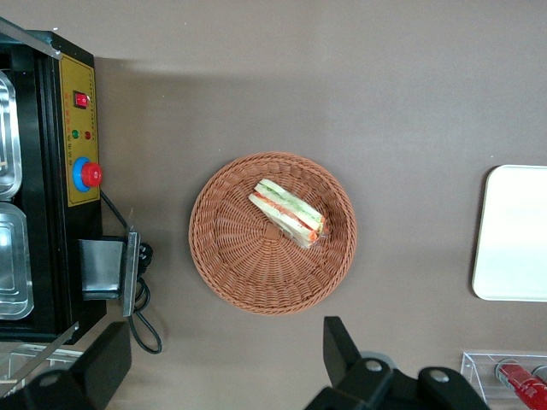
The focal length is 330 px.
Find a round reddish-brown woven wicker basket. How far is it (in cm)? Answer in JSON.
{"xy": [249, 283], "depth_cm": 63.2}
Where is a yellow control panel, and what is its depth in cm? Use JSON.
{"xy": [75, 128], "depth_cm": 52.4}
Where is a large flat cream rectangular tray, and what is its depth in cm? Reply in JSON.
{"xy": [513, 235], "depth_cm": 63.3}
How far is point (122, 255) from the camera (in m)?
0.574
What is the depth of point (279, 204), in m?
0.542
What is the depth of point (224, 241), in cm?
62.1
